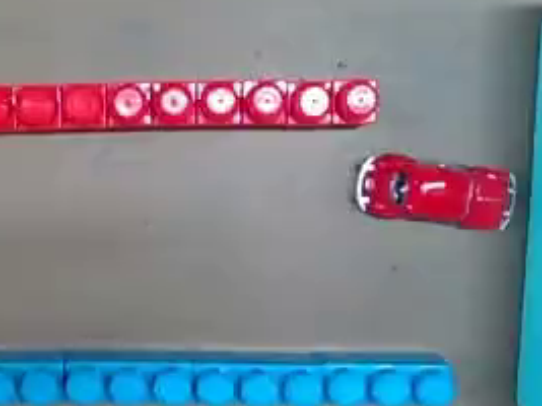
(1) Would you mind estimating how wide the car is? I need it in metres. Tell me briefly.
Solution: The true width of the car is 0.039 m.
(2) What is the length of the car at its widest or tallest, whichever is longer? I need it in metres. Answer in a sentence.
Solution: The actual length of the car is close to 0.113 m.
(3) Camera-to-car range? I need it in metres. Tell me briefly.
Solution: The car appears at a camera distance of 0.565 m.
